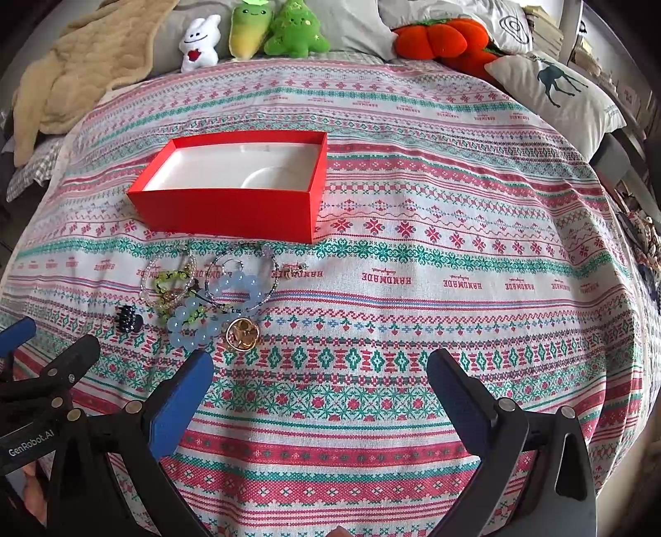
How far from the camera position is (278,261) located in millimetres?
207

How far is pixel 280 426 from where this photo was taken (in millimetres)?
138

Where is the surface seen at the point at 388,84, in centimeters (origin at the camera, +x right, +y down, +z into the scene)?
(11.7, -35.1, 34.6)

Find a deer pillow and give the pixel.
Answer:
(558, 91)

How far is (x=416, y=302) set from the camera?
193 millimetres

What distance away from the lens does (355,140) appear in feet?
0.929

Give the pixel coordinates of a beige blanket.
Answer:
[71, 71]

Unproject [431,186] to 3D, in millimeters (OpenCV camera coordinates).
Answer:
(120, -103, 249)

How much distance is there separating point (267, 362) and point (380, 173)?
22.7 centimetres

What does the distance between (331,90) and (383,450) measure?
48.2 cm

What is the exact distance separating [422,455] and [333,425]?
0.068 meters

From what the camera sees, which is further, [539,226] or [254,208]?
[539,226]

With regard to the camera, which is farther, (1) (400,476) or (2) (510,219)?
(2) (510,219)

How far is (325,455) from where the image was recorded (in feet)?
0.437

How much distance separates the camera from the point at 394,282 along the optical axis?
200 millimetres

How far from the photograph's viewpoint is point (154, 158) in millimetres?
205

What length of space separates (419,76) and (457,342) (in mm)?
483

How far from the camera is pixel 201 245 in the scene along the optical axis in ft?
0.697

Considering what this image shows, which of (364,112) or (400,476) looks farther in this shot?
(364,112)
